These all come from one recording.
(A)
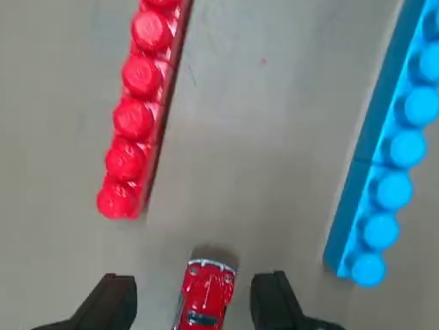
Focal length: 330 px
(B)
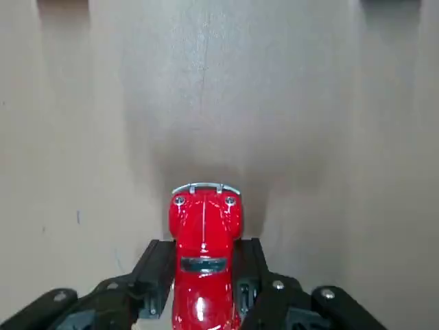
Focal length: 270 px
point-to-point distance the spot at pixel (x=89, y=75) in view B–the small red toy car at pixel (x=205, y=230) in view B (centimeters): 12.6
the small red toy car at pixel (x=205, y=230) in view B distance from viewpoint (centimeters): 13.7
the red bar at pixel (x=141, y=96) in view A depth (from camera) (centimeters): 24.4
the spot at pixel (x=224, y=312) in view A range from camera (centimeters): 28.4
